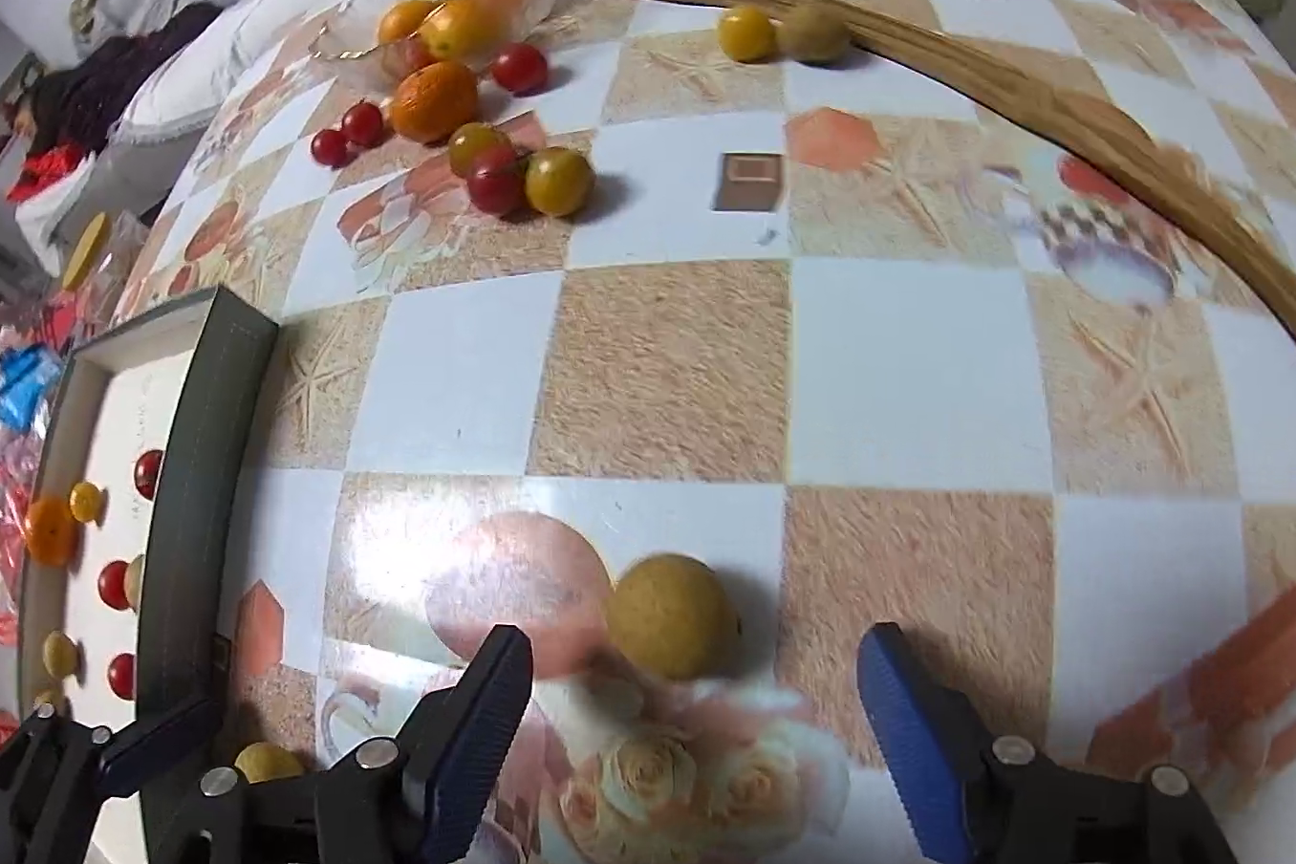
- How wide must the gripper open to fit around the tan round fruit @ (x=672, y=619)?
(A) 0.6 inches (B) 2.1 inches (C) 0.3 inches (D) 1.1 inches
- (D) 1.1 inches
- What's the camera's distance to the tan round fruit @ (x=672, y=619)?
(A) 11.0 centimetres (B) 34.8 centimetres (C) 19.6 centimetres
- (A) 11.0 centimetres
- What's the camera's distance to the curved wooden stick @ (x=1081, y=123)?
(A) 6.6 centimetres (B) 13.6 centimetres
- (B) 13.6 centimetres
